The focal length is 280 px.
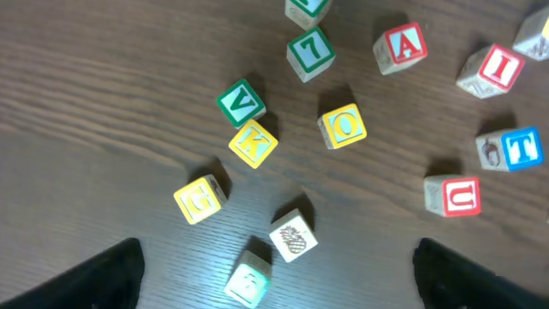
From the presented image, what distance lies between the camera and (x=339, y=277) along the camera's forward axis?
259 mm

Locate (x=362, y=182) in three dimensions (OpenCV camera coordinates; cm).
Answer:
(8.1, 2.5, 25.7)

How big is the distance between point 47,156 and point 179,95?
0.136 m

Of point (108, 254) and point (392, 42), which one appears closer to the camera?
point (108, 254)

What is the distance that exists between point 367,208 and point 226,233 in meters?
0.132

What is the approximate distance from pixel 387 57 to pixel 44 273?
0.367 meters

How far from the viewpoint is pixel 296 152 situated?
0.846ft

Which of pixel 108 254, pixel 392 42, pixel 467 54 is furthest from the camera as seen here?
pixel 467 54

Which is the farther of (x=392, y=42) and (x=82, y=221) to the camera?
(x=82, y=221)

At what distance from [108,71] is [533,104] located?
39.4 centimetres

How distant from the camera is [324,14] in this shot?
25.1 centimetres

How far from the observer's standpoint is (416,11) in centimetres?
25.6

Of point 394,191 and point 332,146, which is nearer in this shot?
point 332,146

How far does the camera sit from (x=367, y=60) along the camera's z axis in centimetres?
25.6

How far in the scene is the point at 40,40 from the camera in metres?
0.260

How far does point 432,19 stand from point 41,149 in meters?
0.383

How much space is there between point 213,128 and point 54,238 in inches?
7.14

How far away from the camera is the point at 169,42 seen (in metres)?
0.258

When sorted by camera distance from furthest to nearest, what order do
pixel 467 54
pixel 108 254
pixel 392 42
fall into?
pixel 467 54 → pixel 392 42 → pixel 108 254

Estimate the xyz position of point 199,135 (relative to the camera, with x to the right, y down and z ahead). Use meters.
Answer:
(-0.069, -0.017, 0.259)

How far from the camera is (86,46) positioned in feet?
0.851

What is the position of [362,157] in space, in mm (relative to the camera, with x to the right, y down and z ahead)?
(81, 3, 257)

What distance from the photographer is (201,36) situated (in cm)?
25.8
